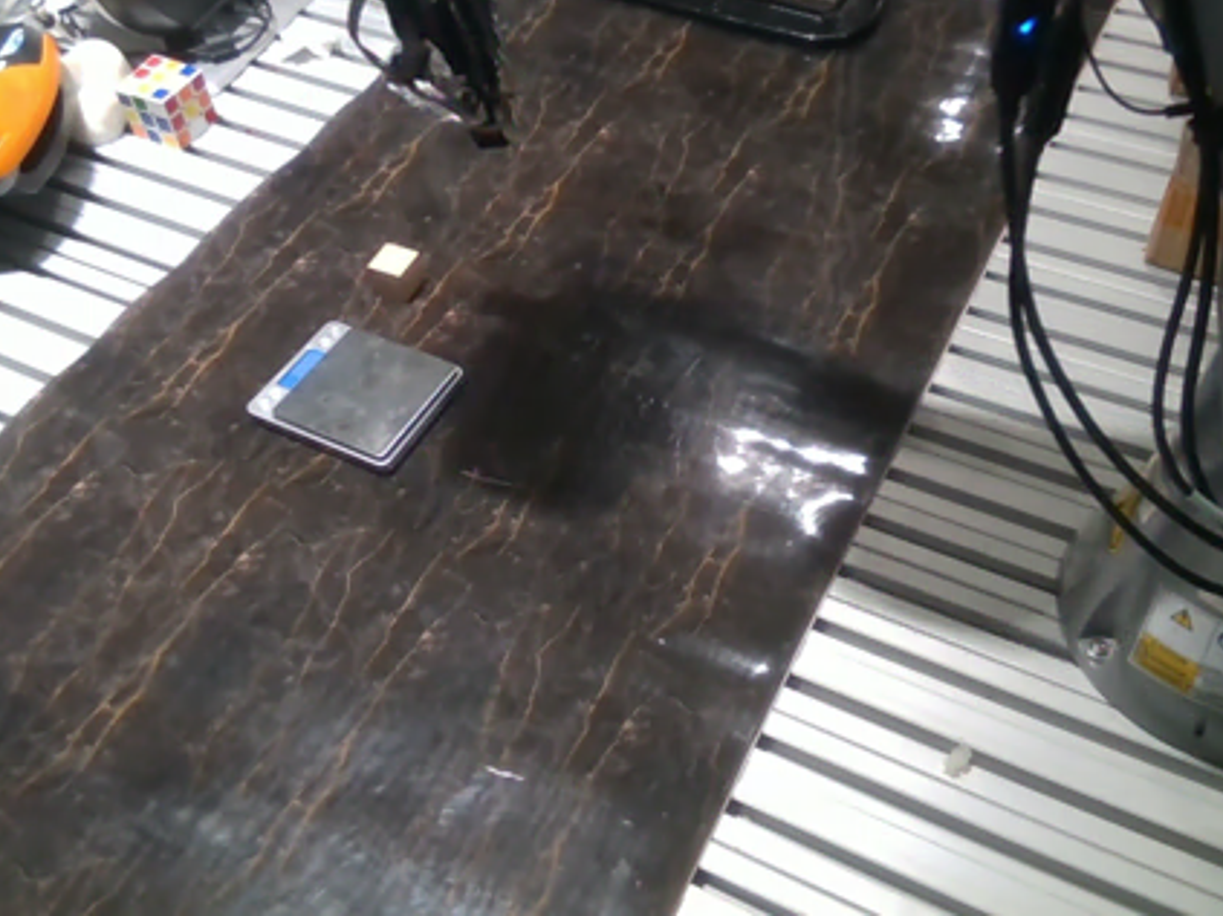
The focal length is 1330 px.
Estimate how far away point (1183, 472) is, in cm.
69.7
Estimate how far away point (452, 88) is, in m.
0.779
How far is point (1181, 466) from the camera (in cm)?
69.9
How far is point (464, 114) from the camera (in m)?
0.823
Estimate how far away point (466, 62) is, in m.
0.790
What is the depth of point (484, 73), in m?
0.828
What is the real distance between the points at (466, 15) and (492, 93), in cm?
5.7
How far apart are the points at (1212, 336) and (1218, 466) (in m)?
0.071
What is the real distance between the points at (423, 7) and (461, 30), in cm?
3.3
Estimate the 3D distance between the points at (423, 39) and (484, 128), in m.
0.084
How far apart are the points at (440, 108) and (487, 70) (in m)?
0.046
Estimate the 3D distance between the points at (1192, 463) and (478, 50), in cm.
47.7
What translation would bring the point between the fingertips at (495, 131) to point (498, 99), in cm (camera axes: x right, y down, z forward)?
0.4, -1.7, -1.4
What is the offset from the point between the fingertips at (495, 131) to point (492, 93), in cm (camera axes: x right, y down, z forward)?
0.0, -2.0, -1.7
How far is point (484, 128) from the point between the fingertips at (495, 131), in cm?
2.7
